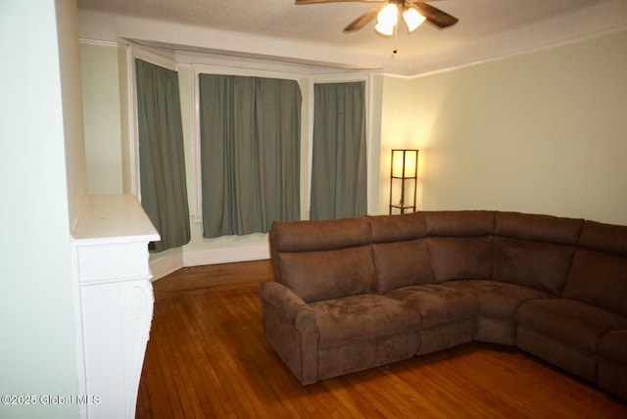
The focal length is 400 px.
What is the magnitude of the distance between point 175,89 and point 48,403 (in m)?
3.74

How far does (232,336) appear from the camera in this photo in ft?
10.2

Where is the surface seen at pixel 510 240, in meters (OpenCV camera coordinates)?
(1.71, 0.27, 3.43)

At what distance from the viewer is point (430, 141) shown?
4992 millimetres

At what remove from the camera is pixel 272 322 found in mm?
2750

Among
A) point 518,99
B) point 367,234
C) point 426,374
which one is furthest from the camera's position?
point 518,99

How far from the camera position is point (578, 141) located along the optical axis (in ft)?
11.3

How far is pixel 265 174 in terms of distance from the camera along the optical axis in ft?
16.9

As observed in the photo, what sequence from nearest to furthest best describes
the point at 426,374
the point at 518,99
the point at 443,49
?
the point at 426,374
the point at 518,99
the point at 443,49

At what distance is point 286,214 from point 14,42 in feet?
13.5

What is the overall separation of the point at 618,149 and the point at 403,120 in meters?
2.55

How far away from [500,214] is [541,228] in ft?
1.21

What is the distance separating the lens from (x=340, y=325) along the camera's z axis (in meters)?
2.44

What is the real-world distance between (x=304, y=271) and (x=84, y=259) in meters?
1.56

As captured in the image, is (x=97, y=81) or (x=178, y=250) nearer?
(x=97, y=81)

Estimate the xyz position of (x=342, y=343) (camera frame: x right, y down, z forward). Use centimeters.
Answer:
(18, 83, 245)

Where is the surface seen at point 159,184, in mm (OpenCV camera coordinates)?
(-1678, -272, 4312)

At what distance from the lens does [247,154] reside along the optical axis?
5031 millimetres

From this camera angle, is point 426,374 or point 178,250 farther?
point 178,250

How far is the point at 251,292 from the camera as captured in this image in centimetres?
412

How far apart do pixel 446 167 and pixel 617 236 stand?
2.18 metres

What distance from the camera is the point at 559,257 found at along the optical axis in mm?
3105

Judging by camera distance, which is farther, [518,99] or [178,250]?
[178,250]
